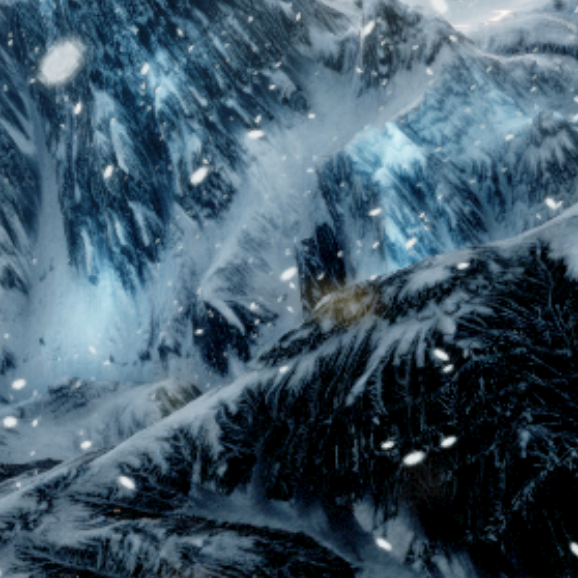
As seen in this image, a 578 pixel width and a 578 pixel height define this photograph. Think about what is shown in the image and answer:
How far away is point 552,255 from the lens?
5834mm

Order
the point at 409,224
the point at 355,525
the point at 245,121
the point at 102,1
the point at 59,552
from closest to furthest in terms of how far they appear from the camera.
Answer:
the point at 355,525, the point at 59,552, the point at 409,224, the point at 245,121, the point at 102,1

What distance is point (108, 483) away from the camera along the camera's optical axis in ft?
21.4

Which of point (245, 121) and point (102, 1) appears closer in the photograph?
point (245, 121)

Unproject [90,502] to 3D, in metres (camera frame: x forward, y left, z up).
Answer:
(6.31, 2.00, -2.15)

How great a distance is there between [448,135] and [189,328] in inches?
369

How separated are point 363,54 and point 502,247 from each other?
16.7 meters

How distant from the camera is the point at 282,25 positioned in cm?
2440

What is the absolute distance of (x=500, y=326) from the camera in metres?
5.35

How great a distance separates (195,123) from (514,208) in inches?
491

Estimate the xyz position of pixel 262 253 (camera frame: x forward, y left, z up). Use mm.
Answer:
(19559, 784, 817)

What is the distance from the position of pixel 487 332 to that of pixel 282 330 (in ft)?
38.1

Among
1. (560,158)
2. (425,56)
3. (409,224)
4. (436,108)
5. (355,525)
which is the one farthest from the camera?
(425,56)

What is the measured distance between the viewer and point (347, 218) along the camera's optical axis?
1531 cm

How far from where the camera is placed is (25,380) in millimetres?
24800

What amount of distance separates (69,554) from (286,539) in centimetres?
202

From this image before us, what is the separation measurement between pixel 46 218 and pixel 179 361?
12189 millimetres

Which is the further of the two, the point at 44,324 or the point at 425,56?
the point at 44,324

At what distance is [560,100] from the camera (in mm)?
15616

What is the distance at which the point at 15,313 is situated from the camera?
27.6 meters

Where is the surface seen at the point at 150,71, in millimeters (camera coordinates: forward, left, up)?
(23749, 4583, 6788)

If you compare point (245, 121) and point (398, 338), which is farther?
point (245, 121)

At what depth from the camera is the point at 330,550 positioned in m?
4.77
